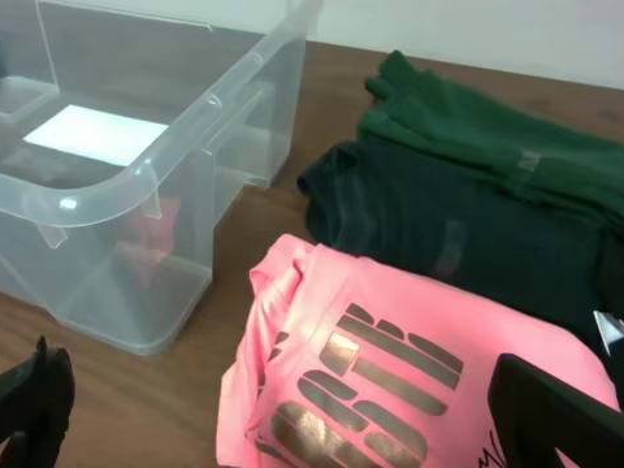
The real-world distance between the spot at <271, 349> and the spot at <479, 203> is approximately 7.0 in.
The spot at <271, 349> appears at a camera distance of 8.7 in.
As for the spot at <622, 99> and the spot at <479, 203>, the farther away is the spot at <622, 99>.
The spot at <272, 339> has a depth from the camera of 8.8 in.
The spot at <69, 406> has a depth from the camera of 3.6 in.
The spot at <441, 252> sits 10.6 in from the camera.
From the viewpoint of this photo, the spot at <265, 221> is 12.9 in away.
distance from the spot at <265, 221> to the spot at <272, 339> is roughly 4.8 in
